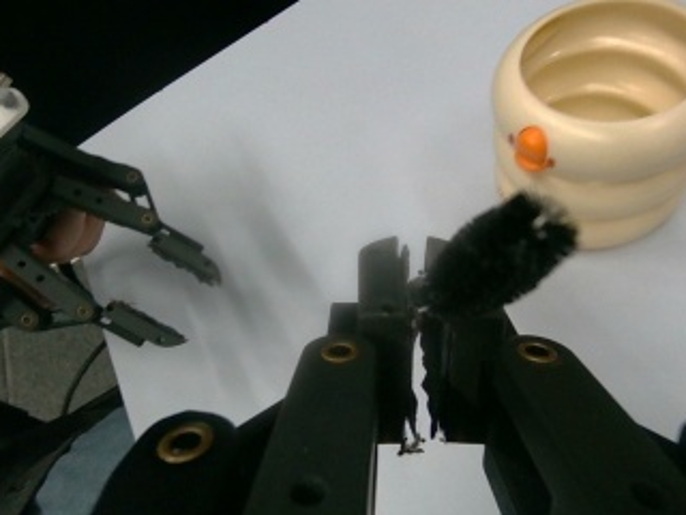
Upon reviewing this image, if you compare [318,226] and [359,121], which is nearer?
[318,226]

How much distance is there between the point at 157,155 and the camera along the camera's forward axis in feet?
1.39

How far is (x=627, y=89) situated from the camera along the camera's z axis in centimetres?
25.3

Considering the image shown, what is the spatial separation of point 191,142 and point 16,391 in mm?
1223

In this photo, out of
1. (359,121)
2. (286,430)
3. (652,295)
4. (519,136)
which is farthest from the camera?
(359,121)

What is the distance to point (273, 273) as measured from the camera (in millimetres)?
328

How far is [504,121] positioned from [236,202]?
221 mm

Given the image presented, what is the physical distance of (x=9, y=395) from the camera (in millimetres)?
1279

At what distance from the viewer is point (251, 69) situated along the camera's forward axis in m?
0.44

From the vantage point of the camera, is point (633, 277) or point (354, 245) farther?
point (354, 245)

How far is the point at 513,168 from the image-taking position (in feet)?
0.79

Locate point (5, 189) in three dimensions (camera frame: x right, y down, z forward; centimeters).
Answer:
(-15.5, -3.1, 21.9)

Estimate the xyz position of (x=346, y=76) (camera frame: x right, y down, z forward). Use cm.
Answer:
(0.3, -15.5, 39.7)

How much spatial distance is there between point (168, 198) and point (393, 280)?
1.144 ft

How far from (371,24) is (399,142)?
0.14m

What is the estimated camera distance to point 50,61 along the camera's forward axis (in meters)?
1.04

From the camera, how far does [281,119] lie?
1.305 feet

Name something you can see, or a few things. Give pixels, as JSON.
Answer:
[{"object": "holder", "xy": [618, 114]}, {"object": "brush", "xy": [494, 256]}]
